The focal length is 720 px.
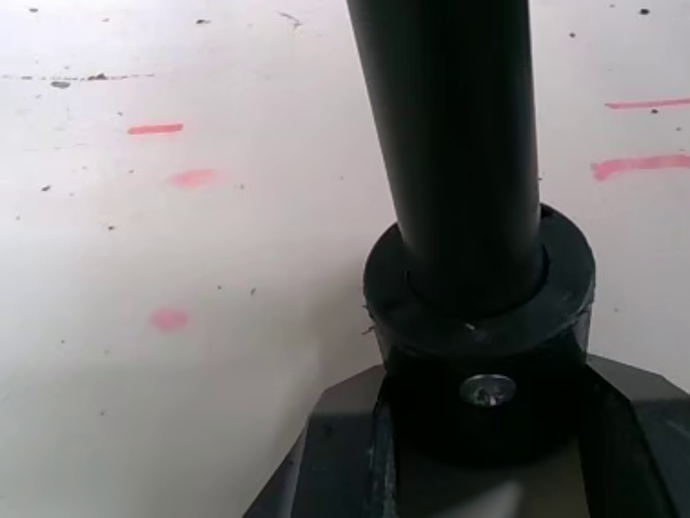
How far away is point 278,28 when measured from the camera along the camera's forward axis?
18.2 centimetres

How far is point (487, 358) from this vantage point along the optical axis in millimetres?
76

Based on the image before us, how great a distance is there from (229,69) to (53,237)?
0.058 metres

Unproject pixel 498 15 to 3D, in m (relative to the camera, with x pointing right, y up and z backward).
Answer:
(0.013, 0.021, -0.062)

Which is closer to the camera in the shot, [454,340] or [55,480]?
[454,340]

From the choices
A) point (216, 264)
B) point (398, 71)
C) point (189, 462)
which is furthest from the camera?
point (216, 264)

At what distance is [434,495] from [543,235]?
3.7 centimetres

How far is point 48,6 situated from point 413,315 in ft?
0.518

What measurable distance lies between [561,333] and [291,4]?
0.458 ft

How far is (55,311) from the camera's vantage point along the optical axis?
122 millimetres

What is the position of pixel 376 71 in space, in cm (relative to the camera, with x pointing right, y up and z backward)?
(0.3, 1.7, -6.7)

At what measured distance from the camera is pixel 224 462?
98 millimetres

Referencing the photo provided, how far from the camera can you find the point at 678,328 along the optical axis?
4.19 inches

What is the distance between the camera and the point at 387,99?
0.068m

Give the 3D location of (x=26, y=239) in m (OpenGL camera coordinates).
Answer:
(-0.058, 0.003, -0.136)

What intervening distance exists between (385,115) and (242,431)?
5.3 centimetres

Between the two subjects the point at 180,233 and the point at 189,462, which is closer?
the point at 189,462

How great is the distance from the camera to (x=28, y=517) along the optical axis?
96 millimetres

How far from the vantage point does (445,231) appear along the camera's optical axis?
0.244ft

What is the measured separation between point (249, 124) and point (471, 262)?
9.0 cm

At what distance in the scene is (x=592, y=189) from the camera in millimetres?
132

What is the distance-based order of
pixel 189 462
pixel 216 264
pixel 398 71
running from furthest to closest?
pixel 216 264 > pixel 189 462 > pixel 398 71

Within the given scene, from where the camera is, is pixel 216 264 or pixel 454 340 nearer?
pixel 454 340
